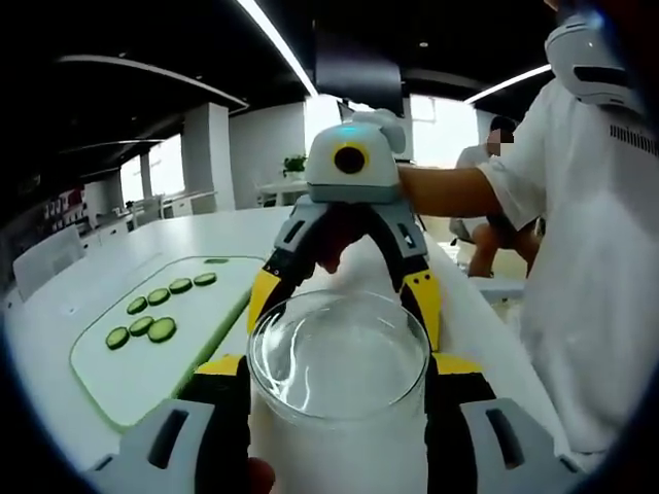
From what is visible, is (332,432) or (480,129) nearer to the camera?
(332,432)

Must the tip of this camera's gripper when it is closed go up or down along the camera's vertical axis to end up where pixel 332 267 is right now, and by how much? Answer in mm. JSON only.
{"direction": "up", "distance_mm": 35}

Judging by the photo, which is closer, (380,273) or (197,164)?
(380,273)

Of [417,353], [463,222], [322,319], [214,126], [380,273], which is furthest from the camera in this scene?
[214,126]

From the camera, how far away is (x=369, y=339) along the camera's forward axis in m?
0.135

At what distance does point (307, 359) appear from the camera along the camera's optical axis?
0.398ft

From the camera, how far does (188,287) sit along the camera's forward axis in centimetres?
22.0

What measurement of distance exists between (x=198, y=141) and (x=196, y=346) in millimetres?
4616

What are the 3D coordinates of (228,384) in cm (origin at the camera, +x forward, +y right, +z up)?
(7.1, -4.6, -5.7)

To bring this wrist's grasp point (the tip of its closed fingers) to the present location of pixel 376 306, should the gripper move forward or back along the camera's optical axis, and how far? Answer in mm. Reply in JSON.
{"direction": "forward", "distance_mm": 26}

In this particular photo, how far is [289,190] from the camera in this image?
2.026 metres

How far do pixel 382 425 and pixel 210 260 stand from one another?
1.066 feet

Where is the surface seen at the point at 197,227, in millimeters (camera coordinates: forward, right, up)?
(557, -420, 70)

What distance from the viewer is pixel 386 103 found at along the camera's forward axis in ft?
2.813

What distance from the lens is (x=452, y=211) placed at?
0.272 m

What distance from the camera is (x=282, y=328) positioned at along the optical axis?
0.446ft

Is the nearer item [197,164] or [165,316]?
[165,316]

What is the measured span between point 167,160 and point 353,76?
5.598 meters

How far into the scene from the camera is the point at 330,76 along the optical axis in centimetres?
61.8

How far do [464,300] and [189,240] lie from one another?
0.546 meters

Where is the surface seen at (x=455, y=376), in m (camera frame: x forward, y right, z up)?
(0.073, 0.052, -0.055)

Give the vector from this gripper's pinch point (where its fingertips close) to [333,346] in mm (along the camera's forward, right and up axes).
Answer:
(7, 0, -11)

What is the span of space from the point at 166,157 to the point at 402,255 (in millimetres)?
6192

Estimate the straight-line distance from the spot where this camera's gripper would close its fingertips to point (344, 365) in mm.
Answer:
21

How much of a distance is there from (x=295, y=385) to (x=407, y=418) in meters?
0.065

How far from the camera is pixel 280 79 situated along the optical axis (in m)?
3.095

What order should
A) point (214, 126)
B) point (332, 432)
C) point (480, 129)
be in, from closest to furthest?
point (332, 432), point (214, 126), point (480, 129)
